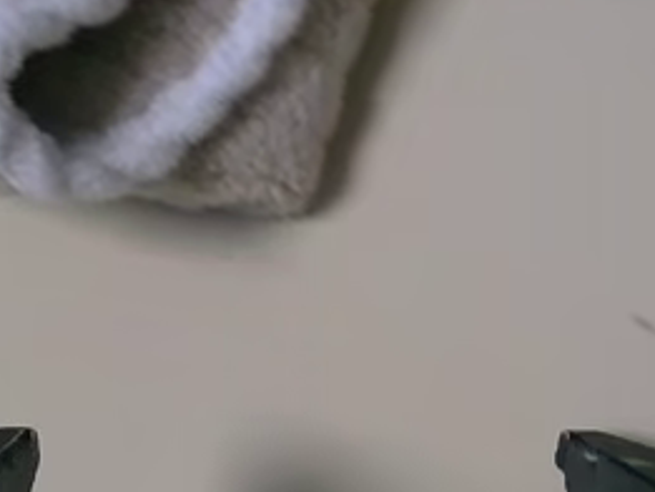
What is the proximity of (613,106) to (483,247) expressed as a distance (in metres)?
0.028

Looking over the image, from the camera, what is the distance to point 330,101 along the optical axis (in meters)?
0.168

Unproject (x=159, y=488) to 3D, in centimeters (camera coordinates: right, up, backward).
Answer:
(-2.8, -4.1, -16.2)

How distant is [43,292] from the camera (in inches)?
7.59

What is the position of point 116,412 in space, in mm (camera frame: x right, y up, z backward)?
(-37, -30, -173)

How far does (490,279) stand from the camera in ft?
0.504

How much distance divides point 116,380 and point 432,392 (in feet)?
0.196

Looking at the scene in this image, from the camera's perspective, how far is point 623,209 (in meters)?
0.150

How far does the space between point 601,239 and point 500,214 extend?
0.051 ft

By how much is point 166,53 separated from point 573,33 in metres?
0.063

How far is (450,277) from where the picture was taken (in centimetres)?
15.7

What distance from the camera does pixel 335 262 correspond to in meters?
0.167

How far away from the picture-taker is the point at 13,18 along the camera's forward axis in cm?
15.2

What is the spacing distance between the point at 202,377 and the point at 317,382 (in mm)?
22

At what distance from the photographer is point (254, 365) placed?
0.165 meters

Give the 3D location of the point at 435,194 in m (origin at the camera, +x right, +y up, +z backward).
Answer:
(0.017, 0.008, -0.164)

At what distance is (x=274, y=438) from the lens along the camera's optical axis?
6.21 inches

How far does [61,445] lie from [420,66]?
0.299ft
